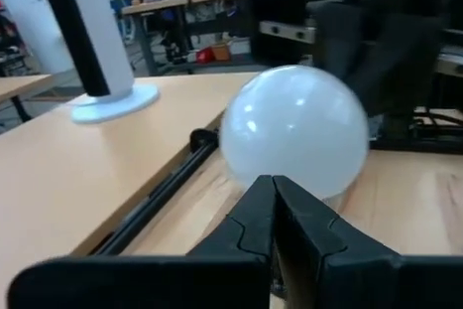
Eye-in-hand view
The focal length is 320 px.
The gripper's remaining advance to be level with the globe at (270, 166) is 0.9in.
